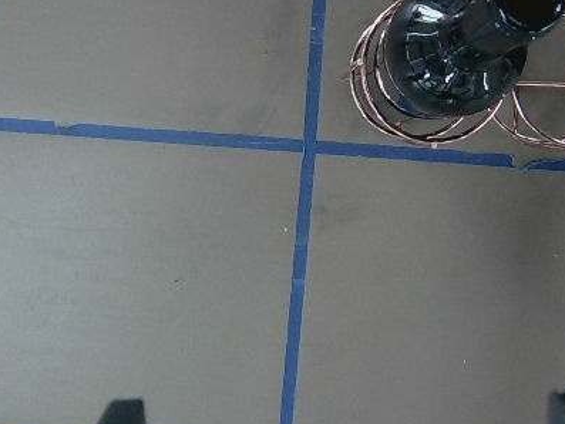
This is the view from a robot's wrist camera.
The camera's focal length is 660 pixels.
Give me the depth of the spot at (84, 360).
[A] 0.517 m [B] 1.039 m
[A]
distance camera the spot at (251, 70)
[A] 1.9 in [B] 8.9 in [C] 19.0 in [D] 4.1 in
[C]
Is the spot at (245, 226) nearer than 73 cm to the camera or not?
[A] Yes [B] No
[A]
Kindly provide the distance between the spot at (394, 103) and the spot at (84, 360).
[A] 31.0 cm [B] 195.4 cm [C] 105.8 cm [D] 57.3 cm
[A]
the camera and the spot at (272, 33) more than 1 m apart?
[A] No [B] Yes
[A]
